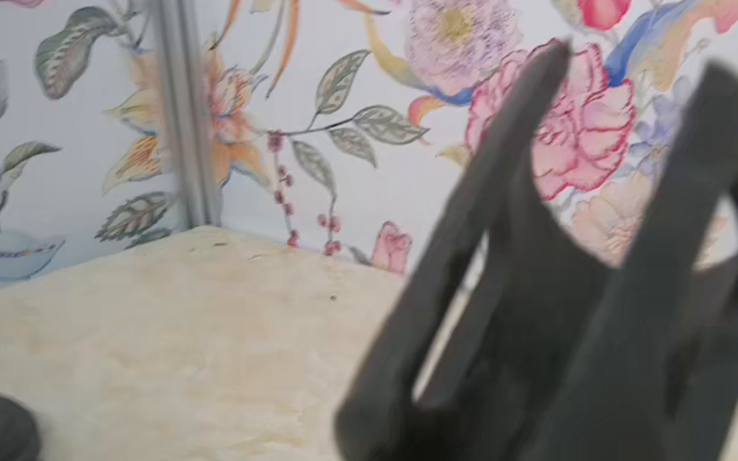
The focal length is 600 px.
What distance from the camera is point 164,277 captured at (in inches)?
25.37

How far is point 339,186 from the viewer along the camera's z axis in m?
0.693

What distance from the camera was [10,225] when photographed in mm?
661

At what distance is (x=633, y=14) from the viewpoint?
0.470 m

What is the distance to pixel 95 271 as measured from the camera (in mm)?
674

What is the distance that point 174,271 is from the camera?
66.3 centimetres

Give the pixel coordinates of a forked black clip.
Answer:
(575, 304)

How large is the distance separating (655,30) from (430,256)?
0.474 m

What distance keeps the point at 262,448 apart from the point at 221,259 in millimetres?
336

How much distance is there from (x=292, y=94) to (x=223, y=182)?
0.519ft

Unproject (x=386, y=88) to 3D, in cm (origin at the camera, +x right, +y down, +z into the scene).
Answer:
(2.4, -13.0, 62.7)

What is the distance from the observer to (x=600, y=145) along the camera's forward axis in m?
0.506

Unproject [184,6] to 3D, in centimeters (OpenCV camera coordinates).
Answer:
(-19.2, -22.6, 74.7)

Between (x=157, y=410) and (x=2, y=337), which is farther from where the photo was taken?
(x=2, y=337)

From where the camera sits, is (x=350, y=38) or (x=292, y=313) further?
(x=350, y=38)

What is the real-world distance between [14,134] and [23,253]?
106 mm

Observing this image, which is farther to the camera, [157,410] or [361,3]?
[361,3]

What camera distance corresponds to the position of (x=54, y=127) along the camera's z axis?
68.2 centimetres
